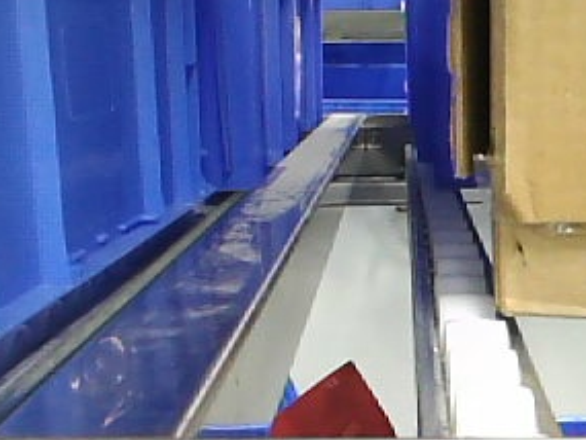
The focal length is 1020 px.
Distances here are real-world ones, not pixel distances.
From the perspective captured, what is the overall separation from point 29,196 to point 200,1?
327mm

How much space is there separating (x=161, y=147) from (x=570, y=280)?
26.7 cm

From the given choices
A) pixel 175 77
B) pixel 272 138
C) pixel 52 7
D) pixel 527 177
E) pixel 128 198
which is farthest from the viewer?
pixel 272 138

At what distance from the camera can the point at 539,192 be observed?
324mm

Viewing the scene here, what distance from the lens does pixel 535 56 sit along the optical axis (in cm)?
31.6

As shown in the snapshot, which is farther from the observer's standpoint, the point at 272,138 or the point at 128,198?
the point at 272,138

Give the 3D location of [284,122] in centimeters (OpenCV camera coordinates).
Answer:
(-0.6, -7.7, 82.4)

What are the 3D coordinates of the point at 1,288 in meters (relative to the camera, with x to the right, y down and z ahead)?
(-0.091, 0.022, 0.335)

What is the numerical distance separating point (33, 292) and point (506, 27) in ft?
0.594

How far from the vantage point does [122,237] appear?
1.577ft

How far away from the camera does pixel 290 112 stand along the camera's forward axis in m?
0.863

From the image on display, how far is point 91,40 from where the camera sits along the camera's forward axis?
43.8 cm

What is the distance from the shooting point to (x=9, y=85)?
1.143 feet

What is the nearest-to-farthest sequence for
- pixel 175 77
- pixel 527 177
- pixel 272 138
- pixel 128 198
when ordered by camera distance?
pixel 527 177, pixel 128 198, pixel 175 77, pixel 272 138

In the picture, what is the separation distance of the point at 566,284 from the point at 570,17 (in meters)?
0.088

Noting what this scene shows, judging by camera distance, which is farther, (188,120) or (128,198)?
(188,120)

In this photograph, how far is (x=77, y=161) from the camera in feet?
1.367

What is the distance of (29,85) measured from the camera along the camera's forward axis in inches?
14.33

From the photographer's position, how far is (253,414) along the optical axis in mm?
340

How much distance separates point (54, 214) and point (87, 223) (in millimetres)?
49

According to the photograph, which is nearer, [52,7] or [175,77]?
[52,7]

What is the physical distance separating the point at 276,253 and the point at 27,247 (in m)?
0.155

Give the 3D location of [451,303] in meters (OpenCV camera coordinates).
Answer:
(0.059, 0.031, 0.379)
